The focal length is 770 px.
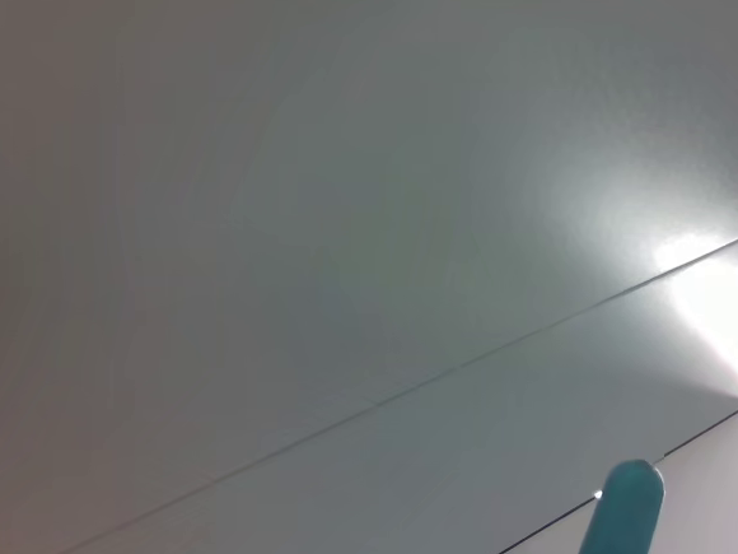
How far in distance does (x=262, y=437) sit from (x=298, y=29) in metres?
0.288

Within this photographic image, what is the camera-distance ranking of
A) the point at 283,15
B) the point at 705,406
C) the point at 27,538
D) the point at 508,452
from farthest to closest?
the point at 705,406 → the point at 508,452 → the point at 27,538 → the point at 283,15

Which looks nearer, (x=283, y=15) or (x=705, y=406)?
(x=283, y=15)

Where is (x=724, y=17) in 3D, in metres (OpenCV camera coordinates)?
(0.234, -0.172, 0.514)

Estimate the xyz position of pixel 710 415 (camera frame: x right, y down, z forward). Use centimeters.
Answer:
(45.6, 18.5, 104.5)

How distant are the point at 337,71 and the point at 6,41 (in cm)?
14.6

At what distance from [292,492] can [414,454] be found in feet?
0.393

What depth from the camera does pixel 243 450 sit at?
20.68 inches

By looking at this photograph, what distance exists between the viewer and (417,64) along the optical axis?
396 millimetres

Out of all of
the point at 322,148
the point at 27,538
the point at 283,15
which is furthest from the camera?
the point at 27,538

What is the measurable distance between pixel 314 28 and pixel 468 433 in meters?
0.444

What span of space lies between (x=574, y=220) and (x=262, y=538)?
0.342 m

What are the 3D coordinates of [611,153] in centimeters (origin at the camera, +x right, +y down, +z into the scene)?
(16.9, -8.6, 54.1)

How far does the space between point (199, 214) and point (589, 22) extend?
0.818 ft

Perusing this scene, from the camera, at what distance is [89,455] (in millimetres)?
447

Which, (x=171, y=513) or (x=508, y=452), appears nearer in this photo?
(x=171, y=513)

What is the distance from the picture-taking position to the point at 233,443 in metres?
0.515

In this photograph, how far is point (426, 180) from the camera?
454 mm

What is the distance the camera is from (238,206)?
389 mm

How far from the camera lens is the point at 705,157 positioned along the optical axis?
0.615 meters

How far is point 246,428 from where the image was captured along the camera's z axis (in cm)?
51.1

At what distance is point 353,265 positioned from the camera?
0.466m

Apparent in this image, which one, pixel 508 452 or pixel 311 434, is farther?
pixel 508 452
